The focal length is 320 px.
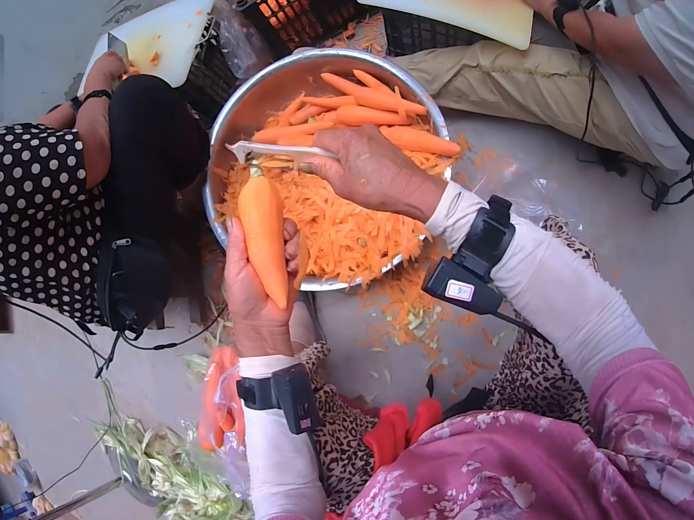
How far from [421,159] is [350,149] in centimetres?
38.0

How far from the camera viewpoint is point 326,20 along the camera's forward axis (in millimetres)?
742

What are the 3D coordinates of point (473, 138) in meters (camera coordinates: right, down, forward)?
(0.324, -0.299, 0.727)

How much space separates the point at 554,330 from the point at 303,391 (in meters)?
0.239

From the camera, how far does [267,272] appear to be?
0.306 metres

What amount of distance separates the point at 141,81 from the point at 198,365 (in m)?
0.750

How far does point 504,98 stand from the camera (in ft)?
1.912

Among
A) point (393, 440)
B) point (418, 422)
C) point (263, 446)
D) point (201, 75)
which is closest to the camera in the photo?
point (263, 446)

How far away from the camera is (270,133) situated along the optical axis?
0.731 metres

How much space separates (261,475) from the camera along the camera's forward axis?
284 millimetres

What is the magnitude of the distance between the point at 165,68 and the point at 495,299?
2.789ft

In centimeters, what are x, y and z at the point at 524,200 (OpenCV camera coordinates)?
(40.4, -13.2, 64.1)

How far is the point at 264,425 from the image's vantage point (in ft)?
0.986

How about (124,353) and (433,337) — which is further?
(124,353)

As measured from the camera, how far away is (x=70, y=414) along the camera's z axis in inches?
38.43

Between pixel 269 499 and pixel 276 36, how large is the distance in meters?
0.981

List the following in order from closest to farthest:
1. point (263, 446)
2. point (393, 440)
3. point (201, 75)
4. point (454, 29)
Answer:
point (263, 446), point (393, 440), point (454, 29), point (201, 75)

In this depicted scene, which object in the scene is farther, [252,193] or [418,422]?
[418,422]

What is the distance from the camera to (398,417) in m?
0.480

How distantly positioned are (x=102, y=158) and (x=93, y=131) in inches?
2.17

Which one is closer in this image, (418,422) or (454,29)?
(418,422)

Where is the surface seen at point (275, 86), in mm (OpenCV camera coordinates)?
(-172, -458, 747)

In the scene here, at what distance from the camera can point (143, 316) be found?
0.545 metres
